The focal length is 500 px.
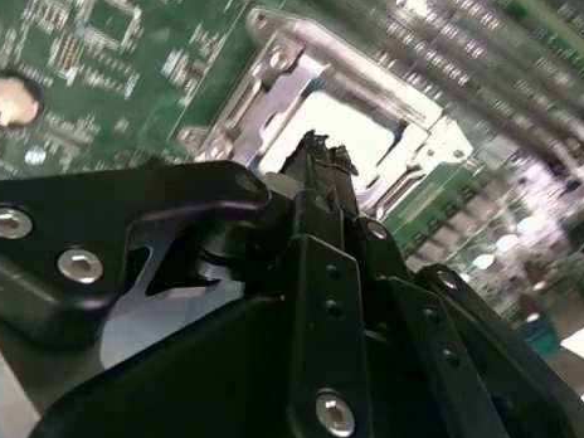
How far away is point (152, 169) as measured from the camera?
0.321 ft

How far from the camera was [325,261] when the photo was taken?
9.4 centimetres

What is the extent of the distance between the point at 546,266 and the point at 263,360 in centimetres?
20.3

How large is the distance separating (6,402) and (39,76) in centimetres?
15.9

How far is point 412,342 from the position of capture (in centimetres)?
8.5

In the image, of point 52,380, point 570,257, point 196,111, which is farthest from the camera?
point 570,257

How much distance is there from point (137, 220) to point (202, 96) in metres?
0.117

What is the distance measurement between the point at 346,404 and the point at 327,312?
0.059 ft

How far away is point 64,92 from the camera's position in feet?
0.632

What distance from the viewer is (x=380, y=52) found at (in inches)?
6.92

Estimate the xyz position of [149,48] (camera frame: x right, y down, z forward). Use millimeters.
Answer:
(-53, -63, 180)

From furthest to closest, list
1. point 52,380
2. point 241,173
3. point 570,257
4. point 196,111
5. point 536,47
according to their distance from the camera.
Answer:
point 570,257 > point 196,111 > point 536,47 > point 241,173 > point 52,380

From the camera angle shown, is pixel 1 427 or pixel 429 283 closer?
pixel 1 427

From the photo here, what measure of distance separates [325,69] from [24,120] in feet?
0.396

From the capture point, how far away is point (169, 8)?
171mm

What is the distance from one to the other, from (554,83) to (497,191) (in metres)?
0.050

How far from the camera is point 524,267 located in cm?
23.7

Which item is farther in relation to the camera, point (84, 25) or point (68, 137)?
point (68, 137)

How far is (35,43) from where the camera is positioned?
0.593 feet

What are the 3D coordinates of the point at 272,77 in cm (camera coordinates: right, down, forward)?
(-0.7, -5.2, 18.0)

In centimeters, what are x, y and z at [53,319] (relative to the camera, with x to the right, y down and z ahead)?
(-3.2, 1.3, 6.6)

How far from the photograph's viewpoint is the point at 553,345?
25.4 cm
